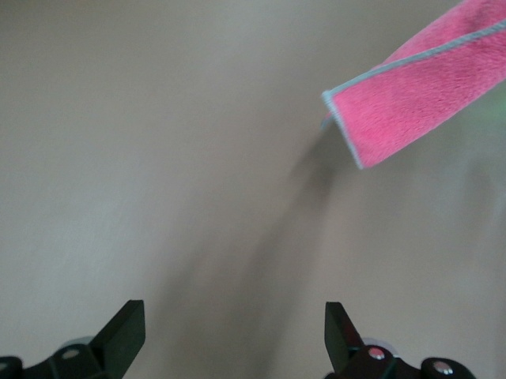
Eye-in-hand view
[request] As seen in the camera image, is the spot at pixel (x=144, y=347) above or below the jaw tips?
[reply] below
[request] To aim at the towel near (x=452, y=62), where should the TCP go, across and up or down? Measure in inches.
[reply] 7.1 right, 6.5 up
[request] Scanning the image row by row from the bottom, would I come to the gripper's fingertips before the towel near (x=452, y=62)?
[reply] yes
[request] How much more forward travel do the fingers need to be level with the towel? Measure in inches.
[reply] 4.5
